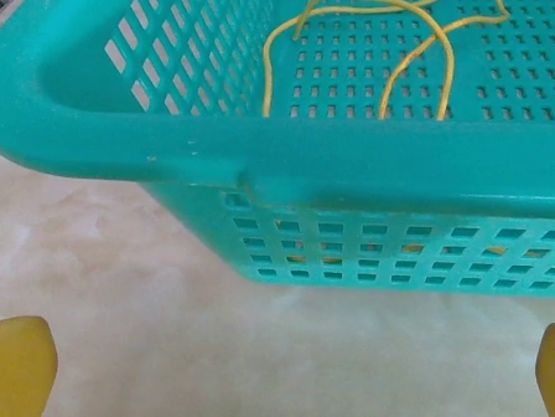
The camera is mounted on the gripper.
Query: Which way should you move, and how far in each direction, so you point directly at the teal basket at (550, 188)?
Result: right: 3.7 cm; up: 3.8 cm
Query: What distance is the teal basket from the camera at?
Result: approximately 7.0 cm
